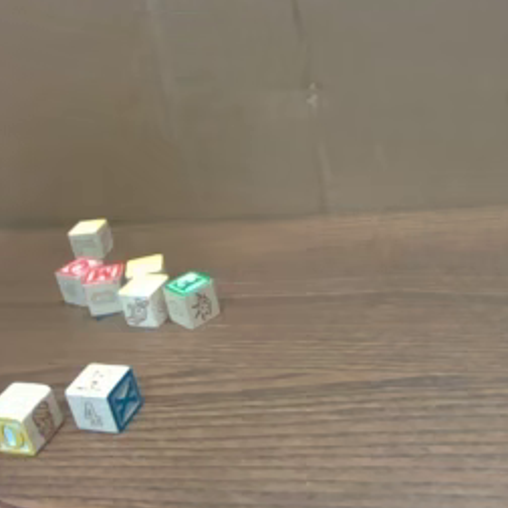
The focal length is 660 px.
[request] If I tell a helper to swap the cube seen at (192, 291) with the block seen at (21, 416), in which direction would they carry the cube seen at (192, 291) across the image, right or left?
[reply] left
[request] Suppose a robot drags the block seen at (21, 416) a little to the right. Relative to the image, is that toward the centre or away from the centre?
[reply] toward the centre
